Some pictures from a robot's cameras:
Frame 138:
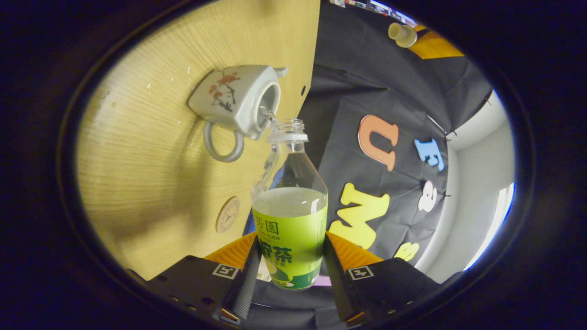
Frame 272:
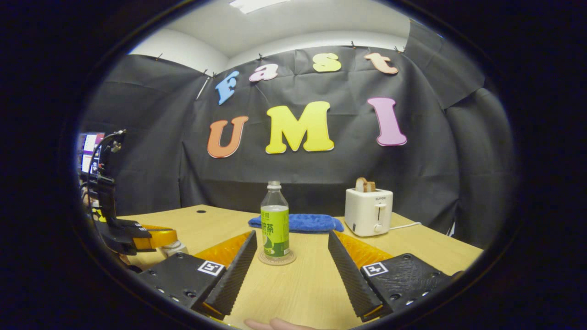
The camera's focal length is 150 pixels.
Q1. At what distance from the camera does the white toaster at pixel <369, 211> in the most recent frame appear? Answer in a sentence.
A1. In camera coordinates, the white toaster at pixel <369, 211> in the most recent frame has a depth of 379 millimeters.

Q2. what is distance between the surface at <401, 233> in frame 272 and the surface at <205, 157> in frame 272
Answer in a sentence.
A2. The actual distance between the surface at <401, 233> in frame 272 and the surface at <205, 157> in frame 272 is close to 1242 millimeters.

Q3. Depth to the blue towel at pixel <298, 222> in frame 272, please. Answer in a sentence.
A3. The range from the camera to the blue towel at pixel <298, 222> in frame 272 is 533 millimeters.

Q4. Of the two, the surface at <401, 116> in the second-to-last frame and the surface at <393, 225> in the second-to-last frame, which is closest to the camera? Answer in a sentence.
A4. Of the surface at <401, 116> in the second-to-last frame and the surface at <393, 225> in the second-to-last frame, the shallower in depth is the surface at <393, 225> in the second-to-last frame.

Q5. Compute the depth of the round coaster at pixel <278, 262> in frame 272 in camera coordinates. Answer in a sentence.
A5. The round coaster at pixel <278, 262> in frame 272 lies at roughly 273 millimeters from the camera.

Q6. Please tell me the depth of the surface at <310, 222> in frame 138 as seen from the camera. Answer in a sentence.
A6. From where the picture was taken, the surface at <310, 222> in frame 138 is about 96 millimeters away.

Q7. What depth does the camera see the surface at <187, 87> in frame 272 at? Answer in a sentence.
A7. Measured from the camera, the surface at <187, 87> in frame 272 is 960 millimeters away.

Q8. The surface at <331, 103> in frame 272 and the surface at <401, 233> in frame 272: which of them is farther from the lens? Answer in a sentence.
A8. Between the surface at <331, 103> in frame 272 and the surface at <401, 233> in frame 272, the object deeper in the scene is the surface at <331, 103> in frame 272.

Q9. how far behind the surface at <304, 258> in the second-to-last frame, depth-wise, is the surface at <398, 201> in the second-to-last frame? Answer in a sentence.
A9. The camera's distance to the surface at <398, 201> in the second-to-last frame is greater than its distance to the surface at <304, 258> in the second-to-last frame by 616 millimeters.

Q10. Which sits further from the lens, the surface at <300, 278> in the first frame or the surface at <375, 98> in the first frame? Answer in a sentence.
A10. Of the two, the surface at <375, 98> in the first frame and the surface at <300, 278> in the first frame, the farther is the surface at <375, 98> in the first frame.

